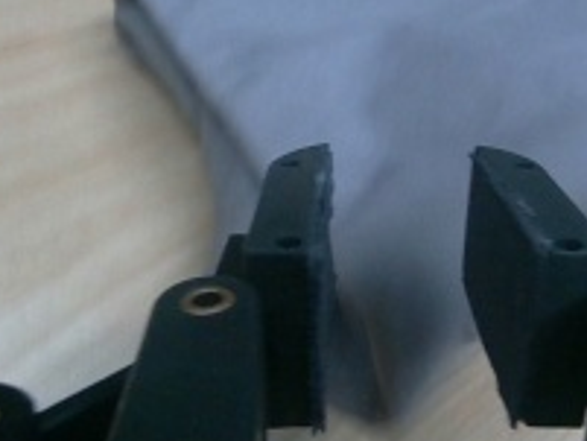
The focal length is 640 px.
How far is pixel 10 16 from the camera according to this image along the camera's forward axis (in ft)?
0.78

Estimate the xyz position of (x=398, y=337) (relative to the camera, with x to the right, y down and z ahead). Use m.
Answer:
(0.026, 0.029, 0.157)

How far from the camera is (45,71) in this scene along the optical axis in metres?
0.22

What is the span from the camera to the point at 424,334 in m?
0.16

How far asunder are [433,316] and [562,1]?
0.565ft

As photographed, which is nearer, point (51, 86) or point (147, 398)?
point (147, 398)

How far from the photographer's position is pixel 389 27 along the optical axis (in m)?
0.24

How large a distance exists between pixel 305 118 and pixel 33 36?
0.355 ft

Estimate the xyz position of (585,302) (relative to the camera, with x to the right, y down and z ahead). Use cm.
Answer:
(3.5, 1.0, 7.4)

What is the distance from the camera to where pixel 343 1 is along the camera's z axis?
249 mm

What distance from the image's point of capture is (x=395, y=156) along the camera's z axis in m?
0.20

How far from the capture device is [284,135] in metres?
0.20

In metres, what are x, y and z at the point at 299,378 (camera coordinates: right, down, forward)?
(0.001, 0.020, 0.083)

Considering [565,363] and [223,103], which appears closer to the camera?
[565,363]

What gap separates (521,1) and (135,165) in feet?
0.57

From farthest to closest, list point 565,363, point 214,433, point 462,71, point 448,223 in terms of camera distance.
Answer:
point 462,71
point 448,223
point 565,363
point 214,433

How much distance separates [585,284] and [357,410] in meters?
0.10

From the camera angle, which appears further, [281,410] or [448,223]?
[448,223]

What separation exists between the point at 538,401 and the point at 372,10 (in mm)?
200

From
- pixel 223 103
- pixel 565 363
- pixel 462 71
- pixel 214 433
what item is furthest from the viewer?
pixel 462 71

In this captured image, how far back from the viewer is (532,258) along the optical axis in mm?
76

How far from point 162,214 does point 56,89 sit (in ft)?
0.21

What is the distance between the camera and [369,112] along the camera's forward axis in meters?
0.21
